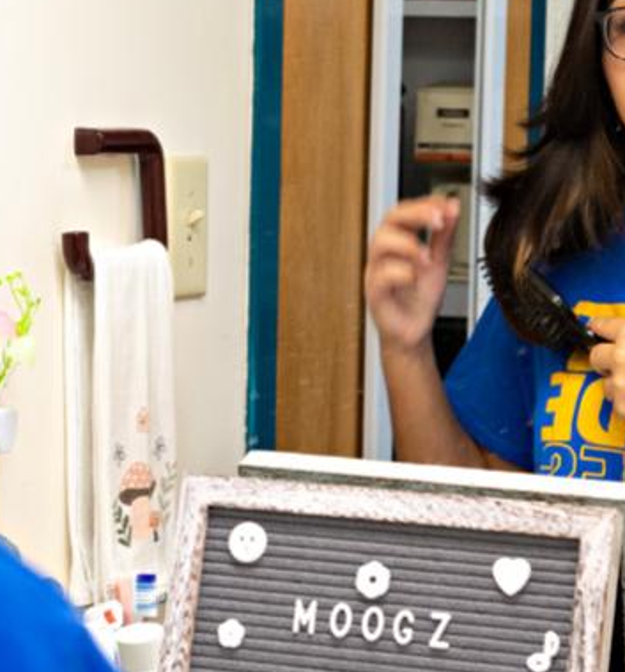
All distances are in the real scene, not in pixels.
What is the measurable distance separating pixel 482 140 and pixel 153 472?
33 cm

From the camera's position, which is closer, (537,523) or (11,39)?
(537,523)

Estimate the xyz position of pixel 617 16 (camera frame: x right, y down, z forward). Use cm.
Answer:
(20, -20, 127)

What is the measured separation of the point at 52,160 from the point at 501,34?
0.33m

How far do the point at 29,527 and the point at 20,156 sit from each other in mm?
261

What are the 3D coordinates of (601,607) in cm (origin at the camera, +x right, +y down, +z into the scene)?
(14, 13, 96)

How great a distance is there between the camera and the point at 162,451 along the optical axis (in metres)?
1.43

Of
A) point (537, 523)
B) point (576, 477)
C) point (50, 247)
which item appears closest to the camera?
point (537, 523)

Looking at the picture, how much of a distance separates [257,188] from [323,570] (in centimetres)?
52

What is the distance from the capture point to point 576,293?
130 cm

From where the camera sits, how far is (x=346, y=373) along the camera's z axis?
142 cm

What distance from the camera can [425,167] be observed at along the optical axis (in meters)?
1.36

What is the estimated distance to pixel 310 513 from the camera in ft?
3.36

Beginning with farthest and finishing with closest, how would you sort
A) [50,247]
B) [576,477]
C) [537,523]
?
[50,247] → [576,477] → [537,523]

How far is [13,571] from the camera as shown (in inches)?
15.8

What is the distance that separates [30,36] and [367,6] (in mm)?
238

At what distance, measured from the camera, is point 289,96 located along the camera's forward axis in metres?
1.45

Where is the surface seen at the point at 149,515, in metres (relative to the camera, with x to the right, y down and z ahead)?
(-0.11, 0.13, 1.38)

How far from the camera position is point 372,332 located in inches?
55.4

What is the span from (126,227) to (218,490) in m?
0.44

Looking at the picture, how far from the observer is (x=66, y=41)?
4.59 feet

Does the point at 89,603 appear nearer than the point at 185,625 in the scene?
No

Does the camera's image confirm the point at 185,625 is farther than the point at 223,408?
No
